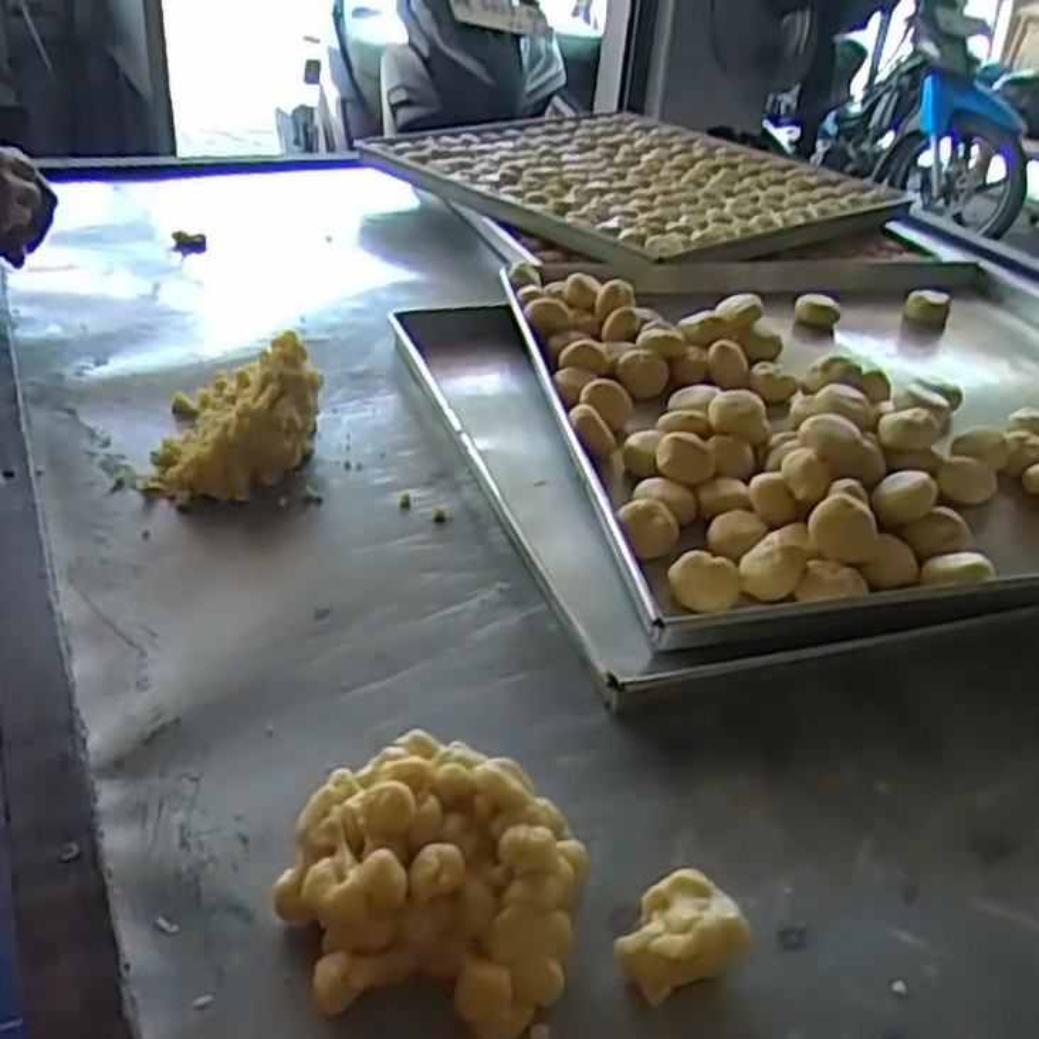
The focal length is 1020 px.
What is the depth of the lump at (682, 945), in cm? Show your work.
Edge pixels: (627, 979), (726, 893)
Real size ≈ 5.4 cm
Apparent size = √((726 − 627)² + (979 − 893)²) = 131 px
Distance from the camera = focal length × real size ÷ apparent size = 1020 × 5.4 ÷ 131 = 42.0 cm
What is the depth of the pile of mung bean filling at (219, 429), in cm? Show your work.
Edge pixels: (137, 486), (323, 376)
Real size ≈ 15.4 cm
Apparent size = √((323 − 137)² + (486 − 376)²) = 216 px
Distance from the camera = focal length × real size ÷ apparent size = 1020 × 15.4 ÷ 216 = 72.7 cm
